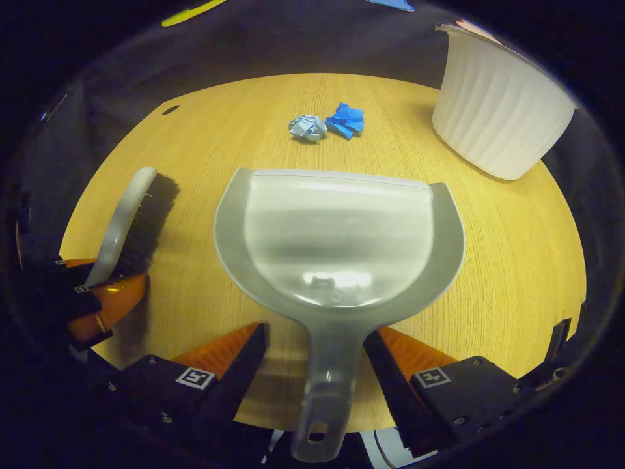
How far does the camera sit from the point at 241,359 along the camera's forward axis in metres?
0.09

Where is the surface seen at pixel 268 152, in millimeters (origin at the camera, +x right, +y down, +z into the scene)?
(-56, -118, 240)

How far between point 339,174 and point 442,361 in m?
0.19

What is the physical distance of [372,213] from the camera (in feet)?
0.60

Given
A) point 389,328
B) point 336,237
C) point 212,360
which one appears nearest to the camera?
point 212,360

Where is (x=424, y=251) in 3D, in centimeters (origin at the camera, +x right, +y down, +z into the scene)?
(10.0, 1.7, 16.8)

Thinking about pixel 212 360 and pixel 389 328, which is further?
pixel 389 328

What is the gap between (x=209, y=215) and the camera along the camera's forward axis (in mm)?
202

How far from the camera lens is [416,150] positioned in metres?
0.23

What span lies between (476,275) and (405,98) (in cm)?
40.0

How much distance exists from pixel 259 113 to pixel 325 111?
0.11 meters

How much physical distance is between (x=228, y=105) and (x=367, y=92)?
0.930ft

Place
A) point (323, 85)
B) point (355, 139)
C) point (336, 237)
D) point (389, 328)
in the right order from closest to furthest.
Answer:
point (389, 328), point (336, 237), point (355, 139), point (323, 85)

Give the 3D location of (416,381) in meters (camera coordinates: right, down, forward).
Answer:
(0.045, 0.072, 0.060)

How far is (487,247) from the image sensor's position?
167 millimetres

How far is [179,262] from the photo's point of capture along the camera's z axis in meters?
0.18

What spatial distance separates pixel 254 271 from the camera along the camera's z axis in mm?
162

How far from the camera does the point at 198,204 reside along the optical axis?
0.689 feet

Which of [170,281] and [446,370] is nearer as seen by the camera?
[446,370]

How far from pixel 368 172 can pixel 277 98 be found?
0.27m

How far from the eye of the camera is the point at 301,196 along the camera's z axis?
0.19 meters

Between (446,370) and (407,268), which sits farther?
(407,268)

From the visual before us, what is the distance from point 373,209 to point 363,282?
0.250 feet
